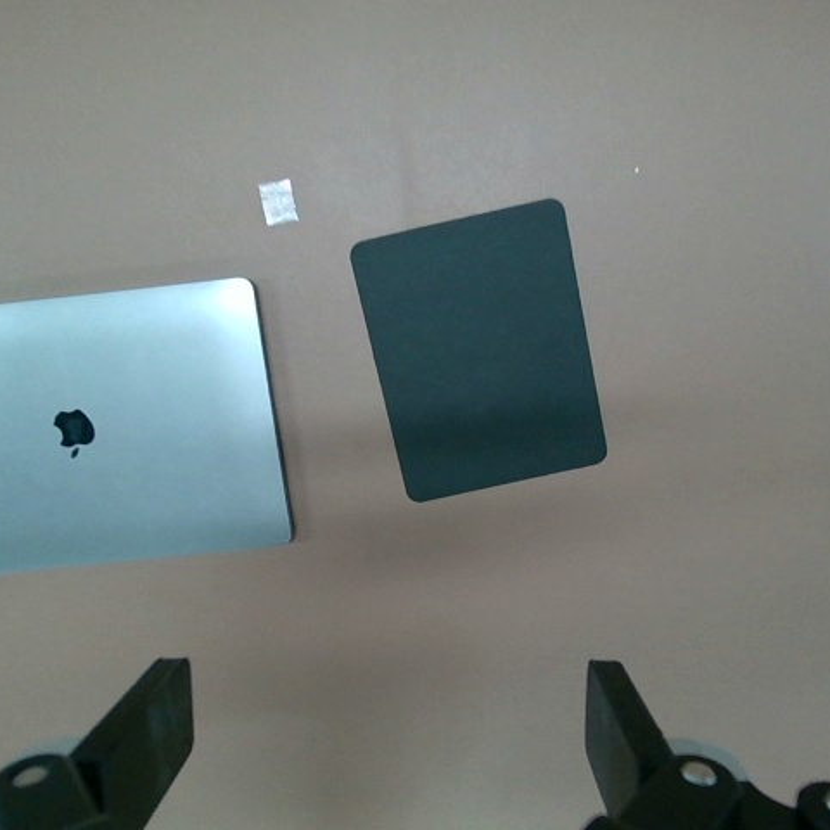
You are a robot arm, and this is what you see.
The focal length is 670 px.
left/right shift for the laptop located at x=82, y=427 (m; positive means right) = -0.260
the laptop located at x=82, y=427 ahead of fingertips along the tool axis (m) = 0.352
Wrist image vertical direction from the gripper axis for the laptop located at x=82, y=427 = up
